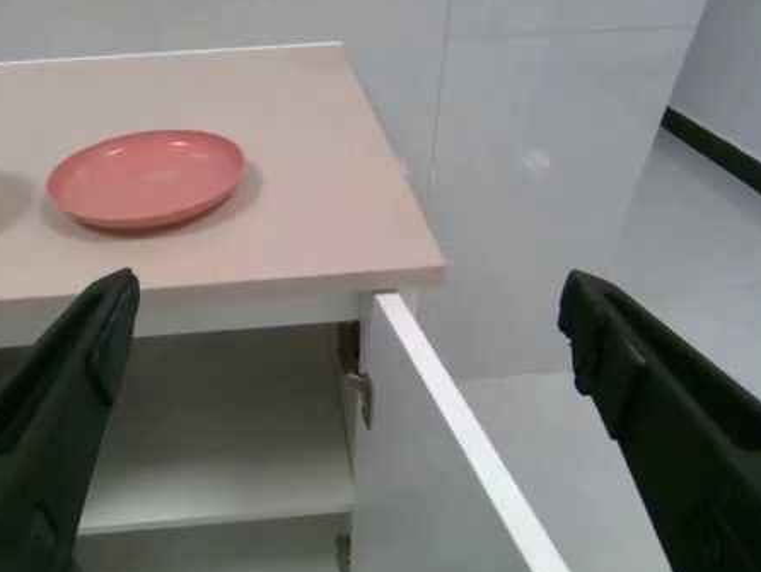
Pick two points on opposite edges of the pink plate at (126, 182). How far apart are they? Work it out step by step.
True span ≈ 16.6 cm
Edge pixels: (50, 193), (243, 166)
Span in the image = sqrt((243 - 50)^2 + (193 - 166)^2) = 195 px
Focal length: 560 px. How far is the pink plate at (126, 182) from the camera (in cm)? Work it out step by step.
Distance from the camera = focal length * true span / span in the image = 560 * 16.6 / 195 = 47.7 cm
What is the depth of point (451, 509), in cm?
32.9
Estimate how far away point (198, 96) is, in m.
0.665
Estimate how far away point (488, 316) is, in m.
1.315
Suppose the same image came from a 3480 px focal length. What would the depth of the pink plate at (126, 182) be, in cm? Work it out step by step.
Distance from the camera = focal length * true span / span in the image = 3480 * 16.6 / 195 = 296.2 cm
